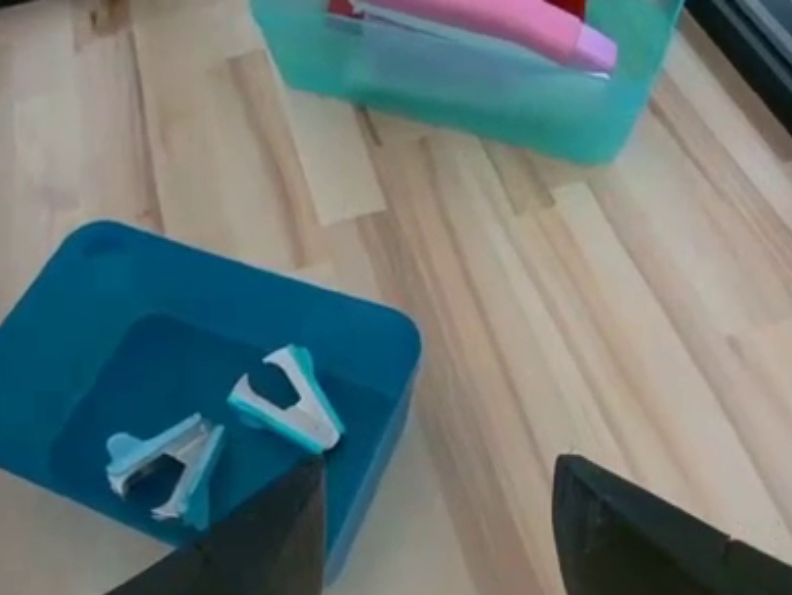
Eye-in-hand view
How far is the light teal staple remover @ (310, 424) beyond where the jaws currently end, along the gripper axis? Round it. Use a full sentence. The remaining forward travel before the fingers are even with the light teal staple remover @ (310, 424) is 19 centimetres.
Should the end effector go left or right so it's aligned with the light teal staple remover @ (310, 424)? Use a full sentence. Compared with the jaws, the light teal staple remover @ (310, 424) is off to the left.
